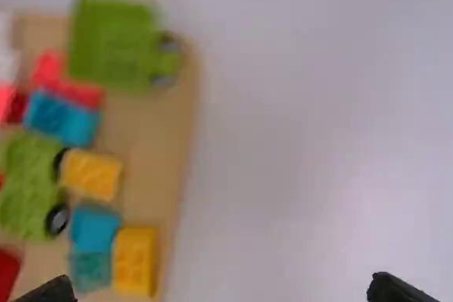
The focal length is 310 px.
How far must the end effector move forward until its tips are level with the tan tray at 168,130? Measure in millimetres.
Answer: approx. 183 mm
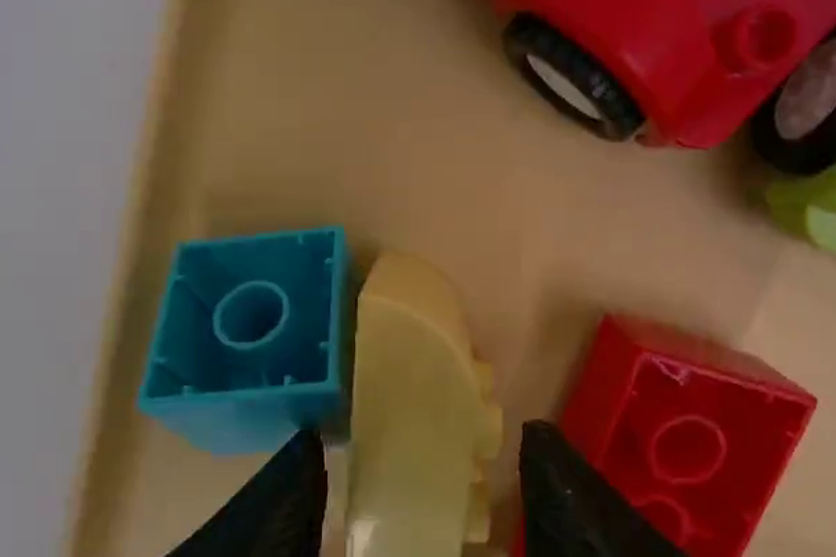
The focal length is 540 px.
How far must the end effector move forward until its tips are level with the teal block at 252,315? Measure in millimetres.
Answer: approx. 9 mm
